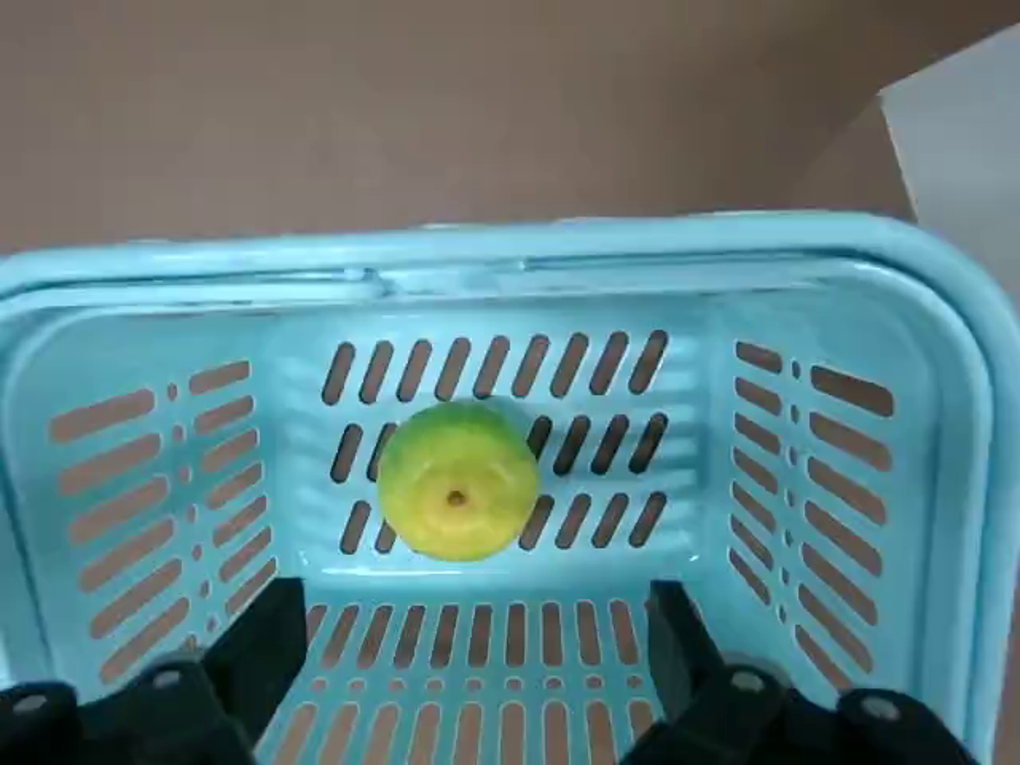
Q1. Teleop here, how wide is the green apple so I can set the jaws (centimeters)? Return JSON.
A1. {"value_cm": 7.9}

Q2. Is the green apple farther from the camera than the basket, or is it the other way around? Return JSON.
A2. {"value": "green apple"}

